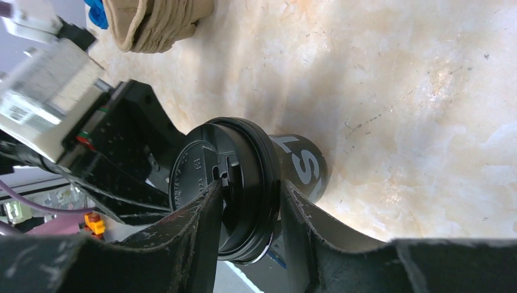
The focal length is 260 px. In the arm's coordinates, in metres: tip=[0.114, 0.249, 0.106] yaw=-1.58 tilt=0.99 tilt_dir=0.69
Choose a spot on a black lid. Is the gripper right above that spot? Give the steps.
Black lid: pixel (228, 155)
Going straight down, the gripper lands at: (285, 174)
Error right in the image ≈ -0.007 m
Error up in the image ≈ 0.017 m
Image right, in the arm's axes = (cos(yaw), sin(yaw)) = (cos(-1.58), sin(-1.58)) = (-0.009, -1.000)
Image up, in the arm's axes = (-sin(yaw), cos(yaw)) = (1.000, -0.009)
Move = error right * image right + error up * image up = -0.007 * (-0.009, -1.000) + 0.017 * (1.000, -0.009) = (0.017, 0.007) m
New position = tip + move = (0.114, 0.249) + (0.017, 0.007) = (0.131, 0.256) m
Distance to move = sqrt(0.017^2 + 0.007^2) = 0.018 m
Lined up (within 0.02 m)? 0.018 < 0.02, so yes
